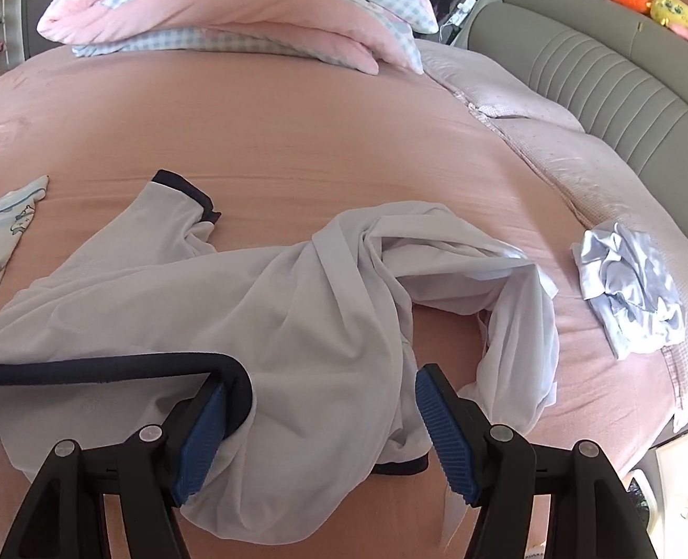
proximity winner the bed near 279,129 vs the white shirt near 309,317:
white shirt
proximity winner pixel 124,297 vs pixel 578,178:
pixel 124,297
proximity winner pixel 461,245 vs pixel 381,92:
pixel 461,245
